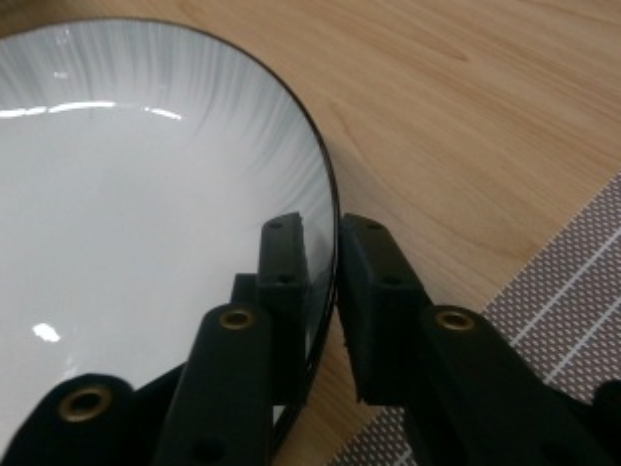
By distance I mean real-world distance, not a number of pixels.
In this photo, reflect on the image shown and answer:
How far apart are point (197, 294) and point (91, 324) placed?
3.4cm

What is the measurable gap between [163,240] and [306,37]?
5.11 inches

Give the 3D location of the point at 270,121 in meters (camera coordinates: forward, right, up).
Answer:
(0.131, -0.012, 0.034)

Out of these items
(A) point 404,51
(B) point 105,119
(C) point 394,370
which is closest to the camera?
(C) point 394,370

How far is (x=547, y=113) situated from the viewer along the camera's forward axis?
0.579 feet

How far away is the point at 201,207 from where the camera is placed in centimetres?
14.0

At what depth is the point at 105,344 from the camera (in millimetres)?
118

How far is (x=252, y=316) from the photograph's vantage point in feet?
0.233

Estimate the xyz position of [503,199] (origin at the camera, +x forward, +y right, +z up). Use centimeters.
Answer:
(16.0, 6.8, 1.2)

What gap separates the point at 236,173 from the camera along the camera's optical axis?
5.57 inches

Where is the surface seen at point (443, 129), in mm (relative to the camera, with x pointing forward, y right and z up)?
(177, 52, 41)

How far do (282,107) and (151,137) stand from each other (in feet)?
0.202

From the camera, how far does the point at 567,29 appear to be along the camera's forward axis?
198mm

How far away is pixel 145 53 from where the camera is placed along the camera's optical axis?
0.502ft

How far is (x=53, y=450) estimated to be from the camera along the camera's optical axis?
0.049 m

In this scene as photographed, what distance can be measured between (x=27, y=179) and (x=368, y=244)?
13.7 cm

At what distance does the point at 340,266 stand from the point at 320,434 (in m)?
0.060

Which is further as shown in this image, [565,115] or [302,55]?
[302,55]

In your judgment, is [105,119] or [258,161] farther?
[105,119]

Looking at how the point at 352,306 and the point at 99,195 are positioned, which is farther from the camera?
the point at 99,195

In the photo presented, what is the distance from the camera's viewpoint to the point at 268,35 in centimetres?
21.4

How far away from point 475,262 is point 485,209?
0.021m

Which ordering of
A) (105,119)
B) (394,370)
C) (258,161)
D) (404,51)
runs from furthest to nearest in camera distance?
(404,51), (105,119), (258,161), (394,370)
